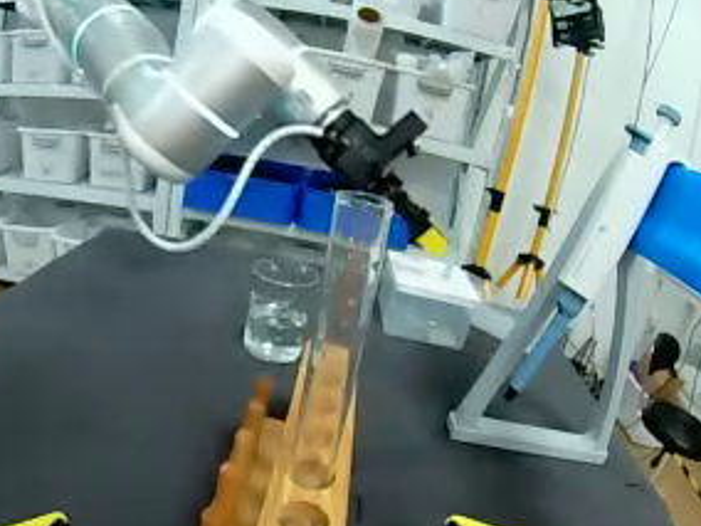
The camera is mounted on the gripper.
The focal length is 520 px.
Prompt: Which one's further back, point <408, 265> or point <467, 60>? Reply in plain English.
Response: Between point <408, 265> and point <467, 60>, the more distant from the lens is point <467, 60>.

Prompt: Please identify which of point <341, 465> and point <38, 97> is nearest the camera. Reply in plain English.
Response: Of point <38, 97> and point <341, 465>, the one nearer the lens is point <341, 465>.

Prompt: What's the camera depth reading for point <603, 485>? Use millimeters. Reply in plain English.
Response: From where the picture was taken, point <603, 485> is about 398 millimeters away.

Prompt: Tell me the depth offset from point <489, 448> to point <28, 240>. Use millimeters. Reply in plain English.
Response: From the viewpoint, point <28, 240> is farther than point <489, 448> by approximately 1459 millimeters.

